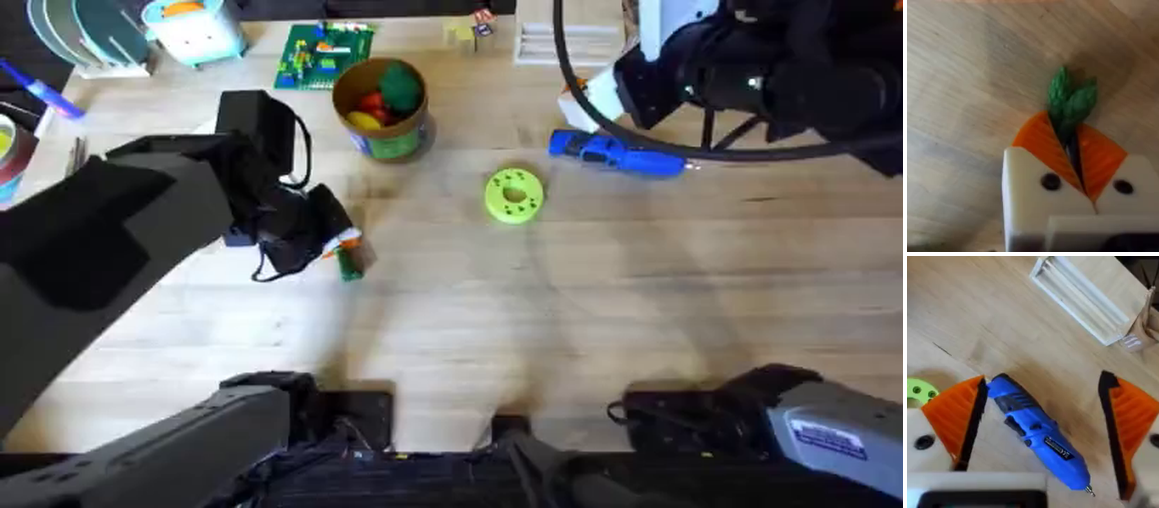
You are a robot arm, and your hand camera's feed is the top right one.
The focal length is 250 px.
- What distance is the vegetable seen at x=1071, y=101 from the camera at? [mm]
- Roughly 197mm.
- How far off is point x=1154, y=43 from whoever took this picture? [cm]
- It's about 20.5cm away.
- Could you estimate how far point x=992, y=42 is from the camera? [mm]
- 167mm, roughly.
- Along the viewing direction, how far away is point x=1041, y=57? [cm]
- Point x=1041, y=57 sits about 18.2cm away.
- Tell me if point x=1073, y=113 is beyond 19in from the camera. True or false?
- false
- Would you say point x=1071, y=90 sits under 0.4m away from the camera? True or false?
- true
